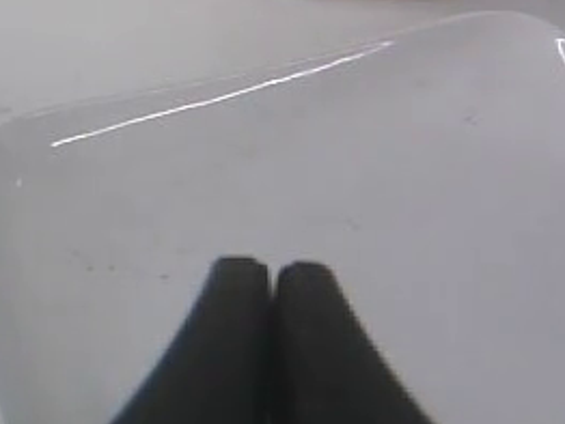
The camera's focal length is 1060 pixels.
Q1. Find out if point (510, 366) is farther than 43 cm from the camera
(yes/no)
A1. no

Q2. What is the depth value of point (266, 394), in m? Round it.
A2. around 0.10 m

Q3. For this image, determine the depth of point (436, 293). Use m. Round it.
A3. around 0.34 m

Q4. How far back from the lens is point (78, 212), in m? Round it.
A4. around 0.36 m

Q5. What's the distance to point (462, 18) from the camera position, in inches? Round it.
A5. around 17 in

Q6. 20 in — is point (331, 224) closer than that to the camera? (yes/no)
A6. yes

